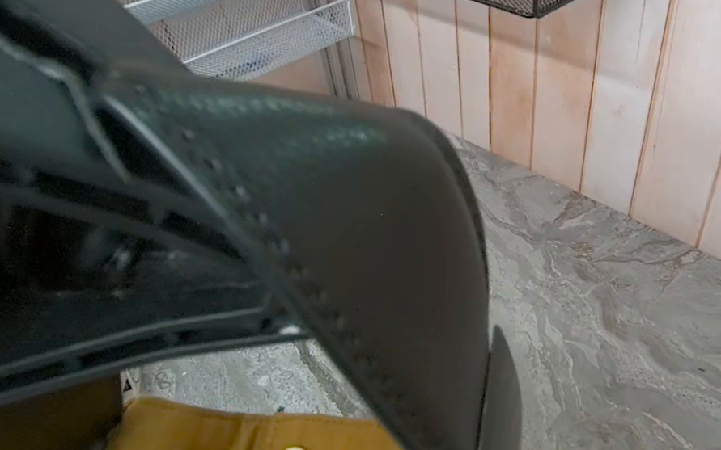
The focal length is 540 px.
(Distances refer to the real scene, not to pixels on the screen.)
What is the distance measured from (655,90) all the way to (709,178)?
9.6cm

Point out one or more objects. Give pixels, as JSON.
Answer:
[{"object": "black stitched belt", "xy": [373, 251]}]

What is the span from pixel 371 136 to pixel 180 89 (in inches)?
1.01

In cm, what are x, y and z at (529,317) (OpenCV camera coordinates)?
(16.1, 8.2, 49.0)

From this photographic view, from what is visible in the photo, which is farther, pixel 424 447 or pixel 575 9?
pixel 575 9

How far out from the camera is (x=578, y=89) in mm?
540

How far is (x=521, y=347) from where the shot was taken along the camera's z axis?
46.8 cm

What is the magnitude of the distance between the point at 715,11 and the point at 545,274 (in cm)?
27.1

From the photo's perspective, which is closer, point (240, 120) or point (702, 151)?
point (240, 120)

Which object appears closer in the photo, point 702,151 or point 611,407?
point 611,407

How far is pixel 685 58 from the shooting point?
1.410ft

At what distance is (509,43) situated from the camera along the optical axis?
1.936 ft

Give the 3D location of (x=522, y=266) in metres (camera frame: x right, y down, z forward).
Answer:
(0.170, 0.040, 0.540)

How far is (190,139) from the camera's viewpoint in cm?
7.1

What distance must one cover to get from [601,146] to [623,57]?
10.0cm

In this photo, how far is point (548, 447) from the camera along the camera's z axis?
15.69 inches

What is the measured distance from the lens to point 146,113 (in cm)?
7.1

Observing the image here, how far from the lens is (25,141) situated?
0.07 m
